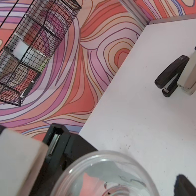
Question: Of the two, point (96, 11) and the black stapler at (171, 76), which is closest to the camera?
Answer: the black stapler at (171, 76)

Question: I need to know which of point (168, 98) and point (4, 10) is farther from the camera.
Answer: point (4, 10)

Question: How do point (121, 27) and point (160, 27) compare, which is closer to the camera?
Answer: point (160, 27)

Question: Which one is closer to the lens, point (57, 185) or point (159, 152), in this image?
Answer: point (57, 185)

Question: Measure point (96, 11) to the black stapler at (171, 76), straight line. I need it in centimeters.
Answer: approx. 45.7 centimetres

